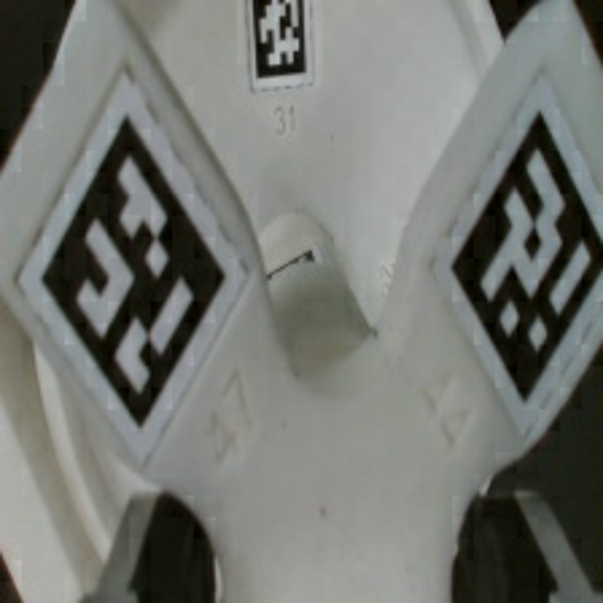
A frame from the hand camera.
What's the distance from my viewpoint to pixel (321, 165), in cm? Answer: 18.2
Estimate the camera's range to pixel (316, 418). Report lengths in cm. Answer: 7.1
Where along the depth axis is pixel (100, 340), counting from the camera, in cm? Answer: 6.3
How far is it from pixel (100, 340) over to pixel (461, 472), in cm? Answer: 5.9
